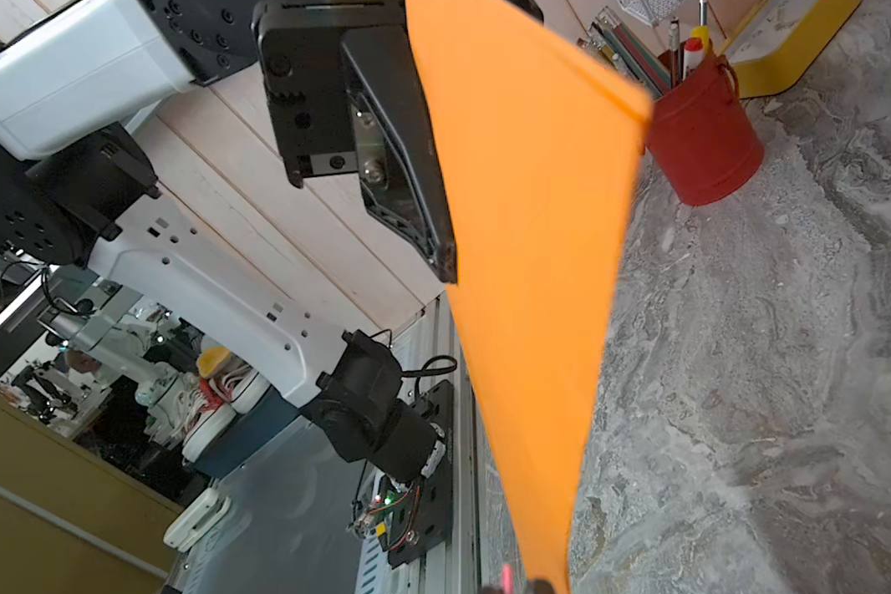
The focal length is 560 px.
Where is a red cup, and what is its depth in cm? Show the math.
Location: (704, 144)
Opposite edges: (677, 88), (740, 185)
Apparent size = √((740 − 677)² + (185 − 88)²) = 116 px
Real size ≈ 11.1 cm
Distance from the camera = focal length × real size ÷ apparent size = 560 × 11.1 ÷ 116 = 53.6 cm
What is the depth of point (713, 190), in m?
0.548
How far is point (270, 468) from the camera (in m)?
0.863
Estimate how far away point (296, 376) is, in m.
0.462
